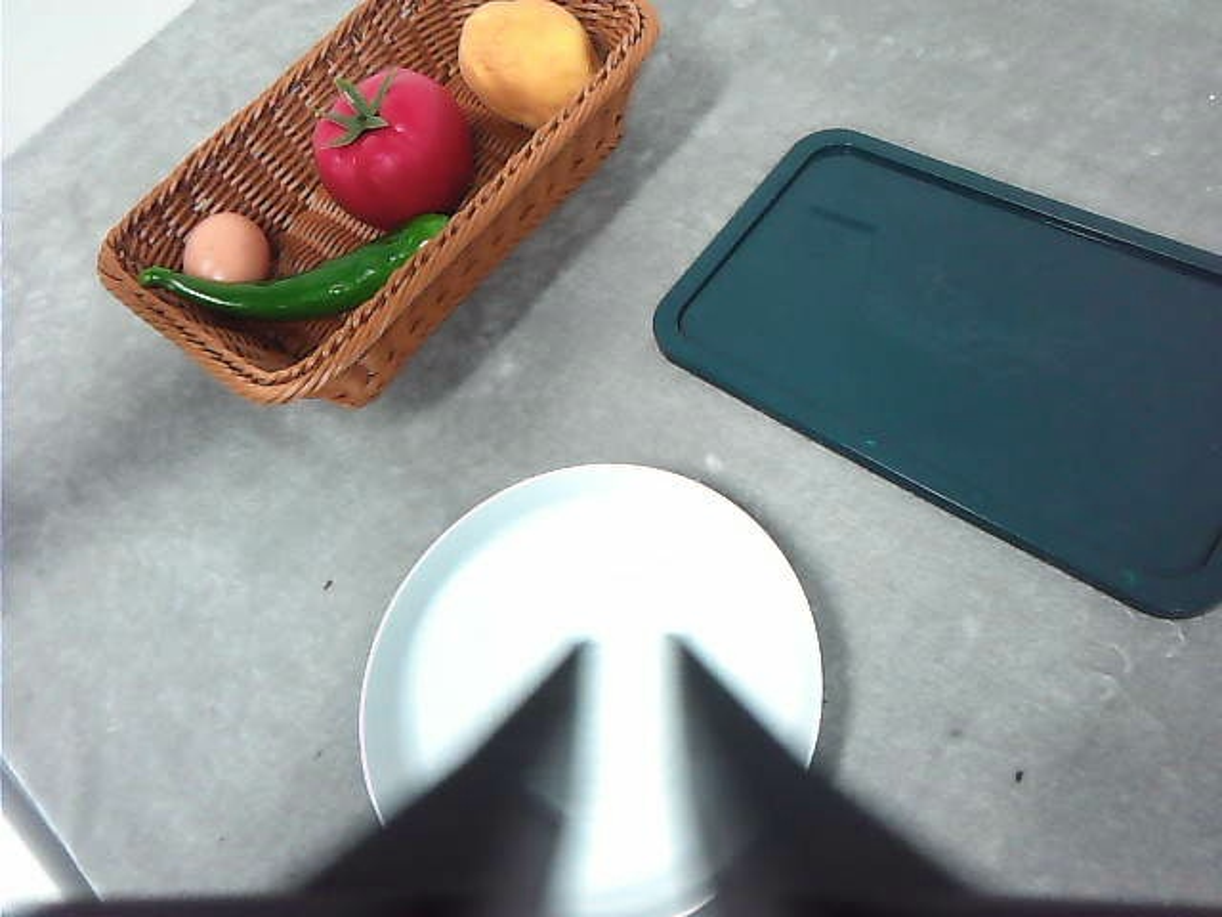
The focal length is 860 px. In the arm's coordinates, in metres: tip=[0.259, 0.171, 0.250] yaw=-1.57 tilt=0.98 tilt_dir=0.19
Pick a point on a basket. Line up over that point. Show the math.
Basket: at (556, 182)
Where the gripper would land: (792, 883)
Error right in the image ≈ -0.089 m
Error up in the image ≈ 0.336 m
Image right, in the arm's axes = (cos(yaw), sin(yaw)) = (cos(-1.57), sin(-1.57)) = (0.001, -1.000)
Image up, in the arm's axes = (-sin(yaw), cos(yaw)) = (1.000, 0.001)
Move = error right × image right + error up × image up = -0.089 × (0.001, -1.000) + 0.336 × (1.000, 0.001) = (0.336, 0.089) m
Target = tip + move = (0.259, 0.171) + (0.336, 0.089) = (0.595, 0.260) m
Distance to move = √(0.336² + 0.089²) = 0.348 m
Already lined up (within 0.02 m)? 0.348 ≥ 0.02, so no
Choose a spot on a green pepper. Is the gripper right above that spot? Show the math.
Green pepper: at (308, 287)
Where the gripper would land: (792, 883)
Error right in the image ≈ -0.218 m
Error up in the image ≈ 0.277 m
Image right, in the arm's axes = (cos(yaw), sin(yaw)) = (cos(-1.57), sin(-1.57)) = (0.001, -1.000)
Image up, in the arm's axes = (-sin(yaw), cos(yaw)) = (1.000, 0.001)
Move = error right × image right + error up × image up = -0.218 × (0.001, -1.000) + 0.277 × (1.000, 0.001) = (0.277, 0.218) m
Target = tip + move = (0.259, 0.171) + (0.277, 0.218) = (0.536, 0.389) m
Distance to move = √(0.277² + 0.218²) = 0.352 m
Lined up (within 0.02 m)? 0.352 ≥ 0.02, so no
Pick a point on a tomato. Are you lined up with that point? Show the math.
Tomato: at (396, 146)
Where the gripper would land: (792, 883)
Error right in the image ≈ -0.157 m
Error up in the image ≈ 0.326 m
Image right, in the arm's axes = (cos(yaw), sin(yaw)) = (cos(-1.57), sin(-1.57)) = (0.001, -1.000)
Image up, in the arm's axes = (-sin(yaw), cos(yaw)) = (1.000, 0.001)
Move = error right × image right + error up × image up = -0.157 × (0.001, -1.000) + 0.326 × (1.000, 0.001) = (0.326, 0.157) m
Target = tip + move = (0.259, 0.171) + (0.326, 0.157) = (0.585, 0.328) m
Distance to move = √(0.326² + 0.157²) = 0.362 m
Lined up (within 0.02 m)? 0.362 ≥ 0.02, so no
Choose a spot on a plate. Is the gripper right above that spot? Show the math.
Plate: at (594, 612)
Where the gripper would land: (792, 883)
Error right in the image ≈ -0.071 m
Error up in the image ≈ 0.102 m
Image right, in the arm's axes = (cos(yaw), sin(yaw)) = (cos(-1.57), sin(-1.57)) = (0.001, -1.000)
Image up, in the arm's axes = (-sin(yaw), cos(yaw)) = (1.000, 0.001)
Move = error right × image right + error up × image up = -0.071 × (0.001, -1.000) + 0.102 × (1.000, 0.001) = (0.102, 0.071) m
Target = tip + move = (0.259, 0.171) + (0.102, 0.071) = (0.361, 0.242) m
Distance to move = √(0.102² + 0.071²) = 0.124 m
Lined up (within 0.02 m)? 0.124 ≥ 0.02, so no
